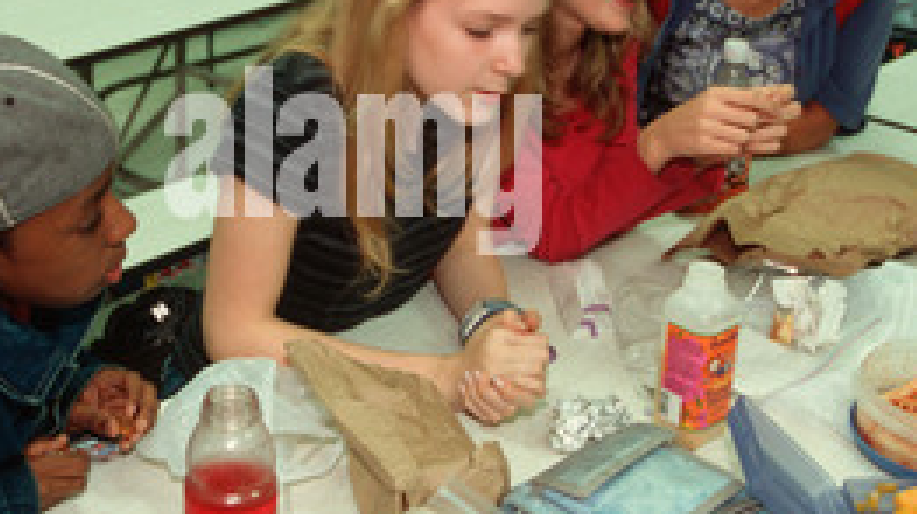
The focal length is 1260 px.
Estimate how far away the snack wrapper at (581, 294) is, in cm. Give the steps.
Edge pixels: (581, 260), (581, 338)
Actual size ≈ 11.9 cm
Size in the image = 338 - 260 = 78 px
Distance = focal length * actual size / size in the image = 1260 * 11.9 / 78 = 192.2 cm
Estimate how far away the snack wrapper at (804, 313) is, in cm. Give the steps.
Edge pixels: (771, 313), (846, 313)
Actual size ≈ 10.8 cm
Size in the image = 846 - 771 = 75 px
Distance = focal length * actual size / size in the image = 1260 * 10.8 / 75 = 181.4 cm
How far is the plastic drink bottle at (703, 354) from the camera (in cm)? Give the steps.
Edge pixels: (706, 259), (690, 447)
Actual size ≈ 22.9 cm
Size in the image = sqrt((706 - 690)^2 + (447 - 259)^2) = 189 px
Distance = focal length * actual size / size in the image = 1260 * 22.9 / 189 = 152.7 cm
